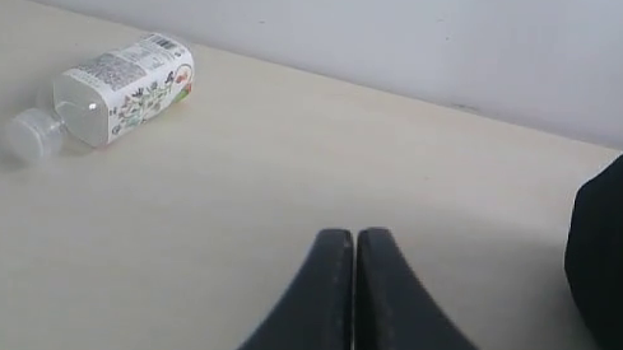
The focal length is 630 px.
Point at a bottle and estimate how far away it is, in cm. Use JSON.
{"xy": [115, 92], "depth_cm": 52.8}
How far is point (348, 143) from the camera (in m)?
0.64
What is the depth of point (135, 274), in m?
0.45
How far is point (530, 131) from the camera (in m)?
0.74
